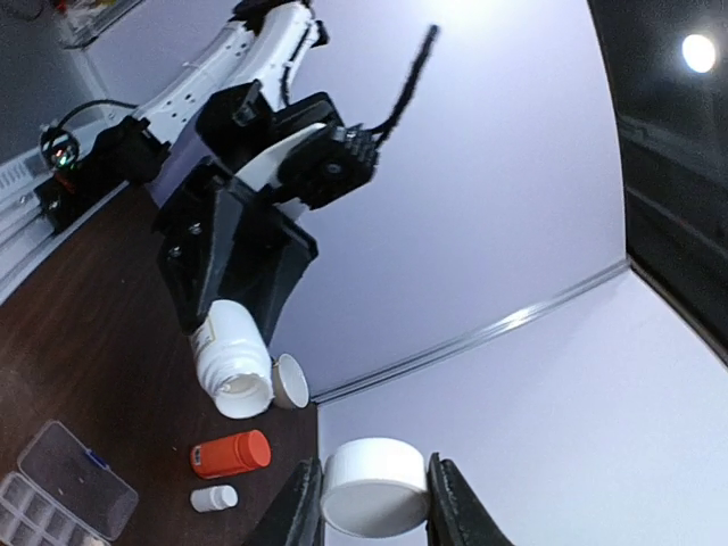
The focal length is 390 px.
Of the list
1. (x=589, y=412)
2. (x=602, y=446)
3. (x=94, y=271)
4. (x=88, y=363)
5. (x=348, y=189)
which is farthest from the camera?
(x=589, y=412)

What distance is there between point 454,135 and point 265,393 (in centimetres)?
66.9

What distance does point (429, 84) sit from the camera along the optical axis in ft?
2.113

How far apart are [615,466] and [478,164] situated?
66.5 cm

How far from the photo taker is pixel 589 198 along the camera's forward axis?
2.654ft

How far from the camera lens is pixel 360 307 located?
34.96 inches

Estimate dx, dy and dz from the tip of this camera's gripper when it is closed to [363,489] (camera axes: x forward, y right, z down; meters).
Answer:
(-0.017, -0.003, -0.007)

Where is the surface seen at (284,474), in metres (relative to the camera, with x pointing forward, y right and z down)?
(0.658, -0.161, 0.392)

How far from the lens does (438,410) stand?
86.2 cm

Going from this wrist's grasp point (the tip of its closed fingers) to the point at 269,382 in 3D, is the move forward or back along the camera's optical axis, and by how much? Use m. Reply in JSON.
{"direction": "forward", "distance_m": 0.050}

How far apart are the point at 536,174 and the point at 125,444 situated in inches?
34.08

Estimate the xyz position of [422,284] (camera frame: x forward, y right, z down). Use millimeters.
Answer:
(876, 122, 34)

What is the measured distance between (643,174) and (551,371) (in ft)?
7.380

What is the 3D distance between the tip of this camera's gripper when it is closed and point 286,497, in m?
0.028

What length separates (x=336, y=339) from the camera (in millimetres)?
930

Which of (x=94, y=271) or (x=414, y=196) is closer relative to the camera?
(x=94, y=271)

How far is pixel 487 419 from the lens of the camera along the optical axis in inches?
31.05

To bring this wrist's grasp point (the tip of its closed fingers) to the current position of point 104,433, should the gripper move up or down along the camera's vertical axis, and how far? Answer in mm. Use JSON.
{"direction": "down", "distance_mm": 131}

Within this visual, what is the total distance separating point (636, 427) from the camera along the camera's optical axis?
60.9cm

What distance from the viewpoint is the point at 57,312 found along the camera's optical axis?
1.121 feet

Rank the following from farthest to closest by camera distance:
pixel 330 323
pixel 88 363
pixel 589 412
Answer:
pixel 330 323 → pixel 589 412 → pixel 88 363

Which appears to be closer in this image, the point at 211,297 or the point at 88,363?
the point at 211,297

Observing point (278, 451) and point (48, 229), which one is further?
point (278, 451)

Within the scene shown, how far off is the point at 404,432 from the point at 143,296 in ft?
2.084

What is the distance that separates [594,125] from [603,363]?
53.7cm

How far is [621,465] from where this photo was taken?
22.24 inches

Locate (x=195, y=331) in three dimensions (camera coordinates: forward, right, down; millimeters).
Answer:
(161, -78, 28)
